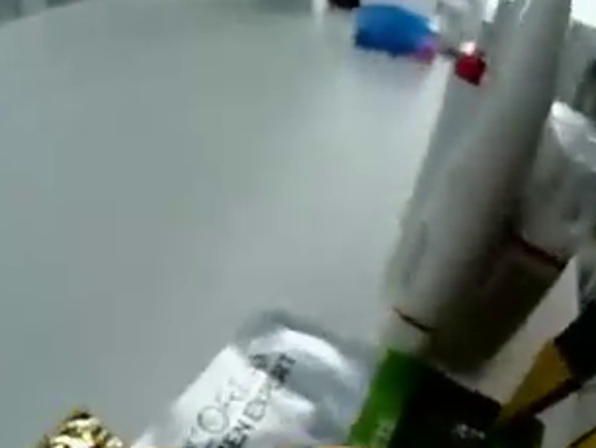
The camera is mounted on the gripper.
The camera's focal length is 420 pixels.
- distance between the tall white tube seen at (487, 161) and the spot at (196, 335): 142 mm
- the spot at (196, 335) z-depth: 182 mm
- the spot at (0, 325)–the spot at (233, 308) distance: 122 mm
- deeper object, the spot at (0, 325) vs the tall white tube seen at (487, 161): The spot at (0, 325)
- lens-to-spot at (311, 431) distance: 152 mm
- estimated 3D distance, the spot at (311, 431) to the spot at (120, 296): 115 mm
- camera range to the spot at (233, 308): 197 mm
